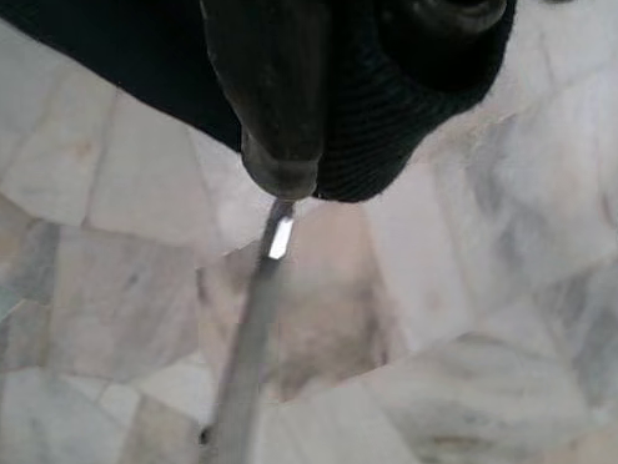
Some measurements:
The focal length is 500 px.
Q1. When you look at this picture and think about how far things are from the camera, which would you say is nearer, the surface at (438, 286) or the surface at (331, 440)?
A1. The surface at (438, 286)

Q2. Tell me the distance from the viewpoint to the surface at (519, 205). No need to be exact.
A2. Approximately 753 mm

Q3. I need to know: is the surface at (537, 66) over 340 mm from the camera? True or false?
A3. True

Q4. What's the length of the vector from the surface at (519, 205) to the surface at (41, 227)? No need to be exact.
A4. Approximately 762 mm

Q5. Compute the depth of the surface at (182, 397) in camera coordinates. No need to be exact.
A5. Approximately 923 mm

Q6. What is the direct line distance between the surface at (537, 66) and the surface at (182, 397)? No need to be exact.
A6. Approximately 795 mm

Q7. Where along the depth axis is the surface at (41, 227), counting from the camera? No need to be exact.
A7. Approximately 813 mm

Q8. how far away is the surface at (94, 379) from the camera in this shot
No need to be exact.
A8. Approximately 916 mm

